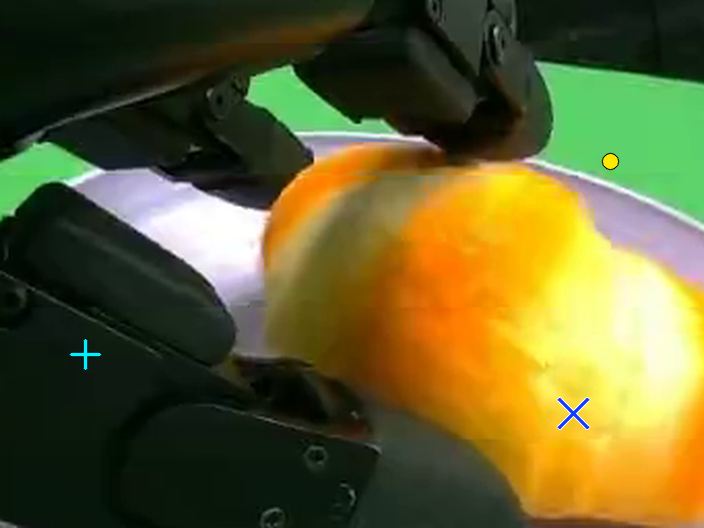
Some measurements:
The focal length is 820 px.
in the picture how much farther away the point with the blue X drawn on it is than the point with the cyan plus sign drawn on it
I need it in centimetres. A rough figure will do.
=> 4 cm
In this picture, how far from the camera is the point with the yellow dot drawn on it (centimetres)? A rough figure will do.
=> 34 cm
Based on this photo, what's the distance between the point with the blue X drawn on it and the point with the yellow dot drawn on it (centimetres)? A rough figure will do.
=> 23 cm
